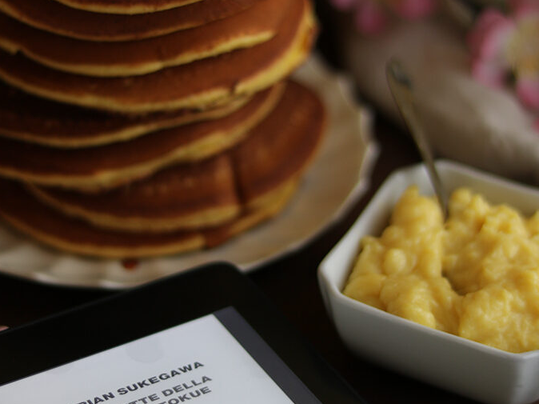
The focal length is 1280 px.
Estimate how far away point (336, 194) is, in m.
0.58
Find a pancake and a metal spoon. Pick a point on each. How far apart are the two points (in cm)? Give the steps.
Pancake: pixel (206, 177), depth ≈ 54.4 cm
Metal spoon: pixel (413, 124), depth ≈ 53.3 cm
Difference in the image plane ≈ 9.0 cm
Depth difference = 54.4 - 53.3 = 1.1 cm
Distance = sqrt(difference in the image plane^2 + depth difference^2) = sqrt(9.0^2 + 1.1^2) = 9.1 cm
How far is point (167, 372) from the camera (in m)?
0.45
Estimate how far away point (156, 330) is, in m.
0.46
